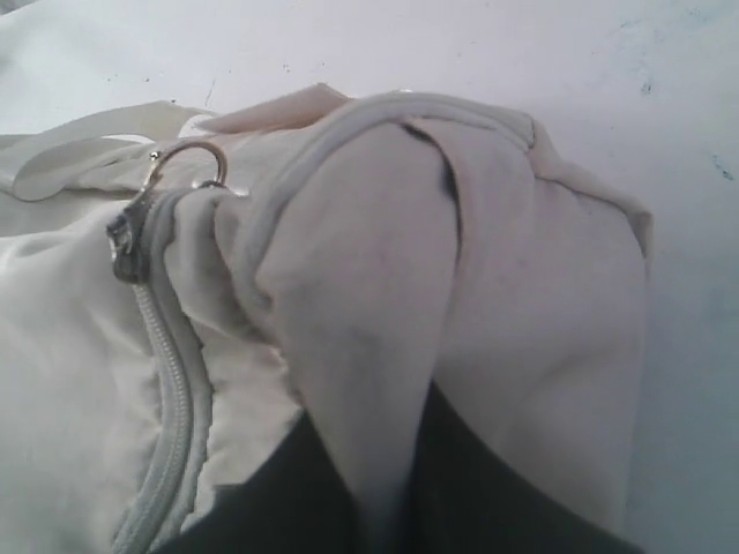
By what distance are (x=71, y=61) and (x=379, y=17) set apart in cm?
52.2

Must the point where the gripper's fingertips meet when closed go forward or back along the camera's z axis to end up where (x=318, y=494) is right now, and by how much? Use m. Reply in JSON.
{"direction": "back", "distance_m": 0.049}

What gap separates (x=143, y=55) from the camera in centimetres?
69.3

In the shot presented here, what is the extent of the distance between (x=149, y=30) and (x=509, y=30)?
0.495m

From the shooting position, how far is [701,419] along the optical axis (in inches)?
10.06

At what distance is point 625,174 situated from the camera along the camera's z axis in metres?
0.323

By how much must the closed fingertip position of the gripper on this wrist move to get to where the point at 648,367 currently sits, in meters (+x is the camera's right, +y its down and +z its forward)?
(0.133, 0.021, 0.155)

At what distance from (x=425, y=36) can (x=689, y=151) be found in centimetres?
22.9

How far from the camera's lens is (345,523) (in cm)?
6.6

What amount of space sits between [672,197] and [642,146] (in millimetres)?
39

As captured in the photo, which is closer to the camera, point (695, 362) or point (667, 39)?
point (695, 362)

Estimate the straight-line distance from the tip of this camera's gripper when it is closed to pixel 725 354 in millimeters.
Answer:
215

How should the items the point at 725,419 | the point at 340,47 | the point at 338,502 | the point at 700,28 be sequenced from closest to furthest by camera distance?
the point at 338,502, the point at 725,419, the point at 700,28, the point at 340,47

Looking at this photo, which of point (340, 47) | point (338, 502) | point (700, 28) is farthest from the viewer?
point (340, 47)

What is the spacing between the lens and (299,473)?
0.077 metres

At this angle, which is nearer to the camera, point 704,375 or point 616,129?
point 704,375

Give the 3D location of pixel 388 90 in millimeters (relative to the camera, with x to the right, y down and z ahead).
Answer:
(16, -130, 455)

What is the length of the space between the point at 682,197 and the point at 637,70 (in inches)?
3.65

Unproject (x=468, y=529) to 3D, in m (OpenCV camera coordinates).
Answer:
(0.011, 0.030, 0.062)

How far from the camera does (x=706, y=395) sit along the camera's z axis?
0.259 meters

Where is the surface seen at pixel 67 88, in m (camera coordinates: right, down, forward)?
(-0.400, -0.220, 0.766)

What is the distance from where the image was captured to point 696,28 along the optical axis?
13.33 inches

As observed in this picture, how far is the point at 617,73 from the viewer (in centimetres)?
35.4

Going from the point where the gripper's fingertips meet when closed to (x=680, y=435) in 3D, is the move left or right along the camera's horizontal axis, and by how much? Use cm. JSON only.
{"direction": "right", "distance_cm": 13.8}

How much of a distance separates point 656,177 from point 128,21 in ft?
2.303

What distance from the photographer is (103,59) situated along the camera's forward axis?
74.9 cm

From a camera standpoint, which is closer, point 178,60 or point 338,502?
point 338,502
